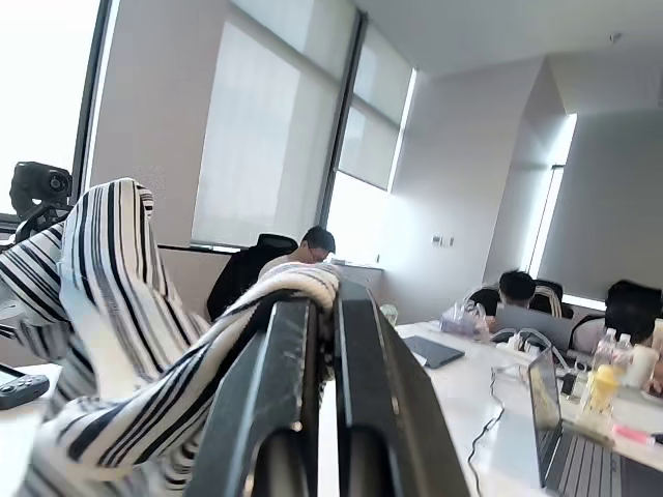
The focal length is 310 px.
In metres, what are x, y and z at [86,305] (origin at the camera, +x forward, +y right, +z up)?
(0.182, -0.142, -0.023)

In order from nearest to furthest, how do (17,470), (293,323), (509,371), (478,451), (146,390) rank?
(293,323) < (146,390) < (17,470) < (478,451) < (509,371)

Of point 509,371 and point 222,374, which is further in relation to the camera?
point 509,371

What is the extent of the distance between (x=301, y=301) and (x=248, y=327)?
0.02 m

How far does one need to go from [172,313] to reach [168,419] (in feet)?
0.35

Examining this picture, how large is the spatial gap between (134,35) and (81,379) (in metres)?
1.77

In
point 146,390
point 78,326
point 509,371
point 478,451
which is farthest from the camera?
point 509,371

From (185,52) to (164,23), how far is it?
0.442ft

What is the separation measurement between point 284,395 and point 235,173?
2.18m

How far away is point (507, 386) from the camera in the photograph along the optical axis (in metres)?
1.02

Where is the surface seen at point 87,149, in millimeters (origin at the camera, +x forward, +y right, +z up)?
(1431, -1113, 533)

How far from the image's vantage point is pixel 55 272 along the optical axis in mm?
220

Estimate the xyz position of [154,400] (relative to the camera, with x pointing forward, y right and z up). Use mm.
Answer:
(95, -53, -40)

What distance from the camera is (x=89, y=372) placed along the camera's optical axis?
0.18 meters

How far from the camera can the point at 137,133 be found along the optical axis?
57.88 inches

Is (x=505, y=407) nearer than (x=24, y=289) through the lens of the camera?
No

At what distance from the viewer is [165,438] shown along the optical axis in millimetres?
98

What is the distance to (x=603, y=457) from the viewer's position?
2.229 ft

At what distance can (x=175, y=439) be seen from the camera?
0.319ft

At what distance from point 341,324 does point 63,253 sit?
22.4 centimetres

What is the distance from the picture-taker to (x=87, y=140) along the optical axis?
4.742 feet

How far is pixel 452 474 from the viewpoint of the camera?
0.167 ft

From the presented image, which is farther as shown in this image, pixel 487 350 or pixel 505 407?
pixel 487 350
